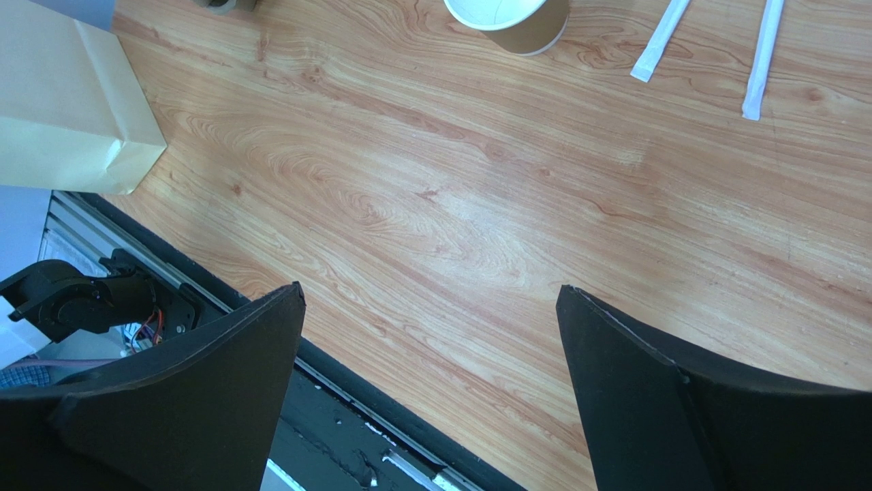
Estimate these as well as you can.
fingertips to the tan cup along approach axis - 0.22 m.
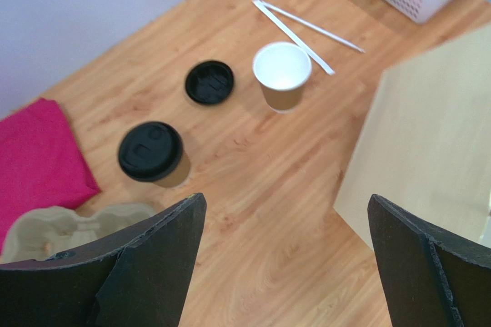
fingertips to the tan cup @ (282, 64) along approach axis - 0.33 m.
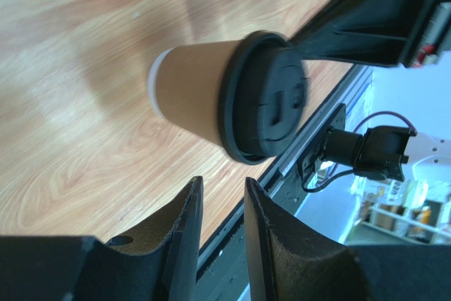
fingertips to the black lid along approach axis - 0.05 m.
